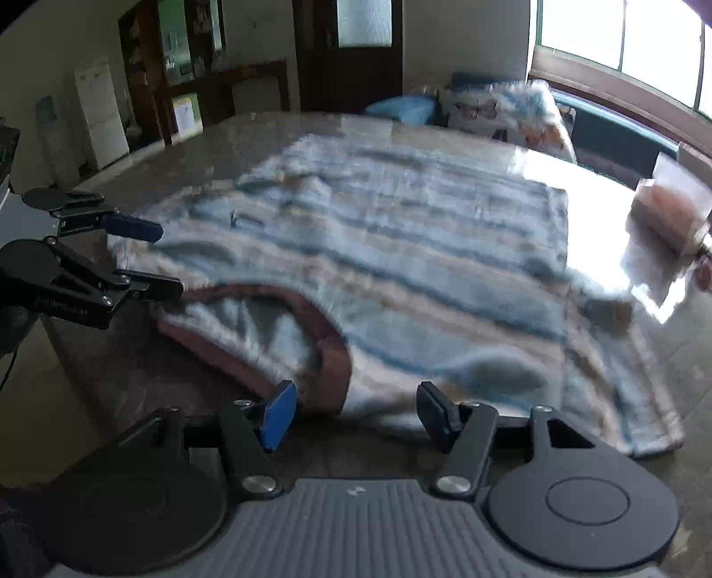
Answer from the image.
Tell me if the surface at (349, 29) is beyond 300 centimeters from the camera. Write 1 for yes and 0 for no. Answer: 0
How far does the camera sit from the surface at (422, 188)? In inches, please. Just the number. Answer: 14.4
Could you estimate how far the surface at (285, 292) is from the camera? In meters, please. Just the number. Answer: 0.233
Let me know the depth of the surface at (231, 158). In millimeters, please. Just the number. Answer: 484
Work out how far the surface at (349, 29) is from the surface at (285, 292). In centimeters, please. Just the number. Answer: 266.9
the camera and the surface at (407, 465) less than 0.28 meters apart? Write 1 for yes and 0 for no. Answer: 1
